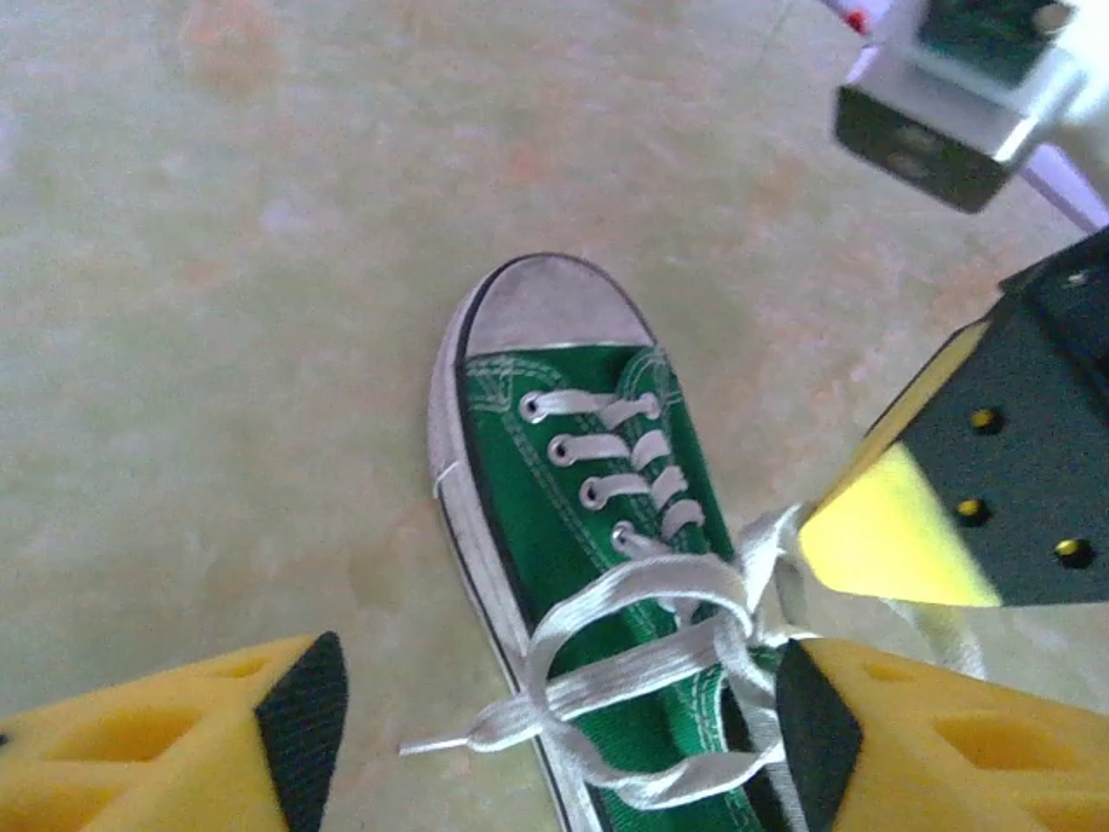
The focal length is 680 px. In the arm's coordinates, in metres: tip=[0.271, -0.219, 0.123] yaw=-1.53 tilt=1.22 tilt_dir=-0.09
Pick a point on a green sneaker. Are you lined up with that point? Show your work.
Green sneaker: pixel (671, 685)
Where the gripper would land if lowered straight down: (423, 780)
Offset right in the picture ≈ 0.054 m
Offset up in the picture ≈ 0.018 m
Picture right, in the arm's axes = (cos(yaw), sin(yaw)) = (cos(-1.53), sin(-1.53)) = (0.041, -0.999)
Picture up, in the arm's axes = (-sin(yaw), cos(yaw)) = (0.999, 0.041)
Move = offset right × picture right + offset up × picture up = 0.054 × (0.041, -0.999) + 0.018 × (0.999, 0.041) = (0.020, -0.053) m
Goal = tip + move = (0.271, -0.219) + (0.020, -0.053) = (0.291, -0.272) m
Distance to move = √(0.020² + (-0.053)²) = 0.057 m
Lined up (within 0.02 m)? 0.057 ≥ 0.02, so no
